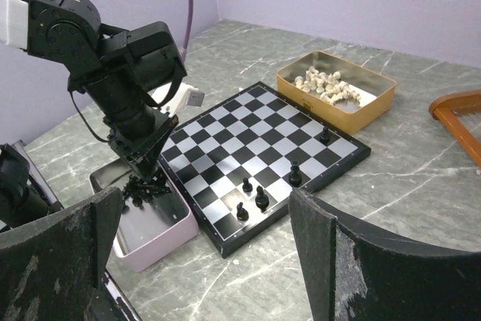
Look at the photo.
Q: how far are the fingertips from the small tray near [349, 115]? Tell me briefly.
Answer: 15.4 inches from the fingertips.
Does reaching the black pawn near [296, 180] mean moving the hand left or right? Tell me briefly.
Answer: Right, as far as I can tell.
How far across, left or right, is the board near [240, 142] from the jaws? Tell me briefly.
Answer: Just about 1.9 inches right.
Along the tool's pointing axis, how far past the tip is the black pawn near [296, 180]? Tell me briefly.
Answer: About 6.7 inches along the axis.
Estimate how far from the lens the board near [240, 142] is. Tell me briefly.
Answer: Roughly 20.3 inches from the viewpoint.
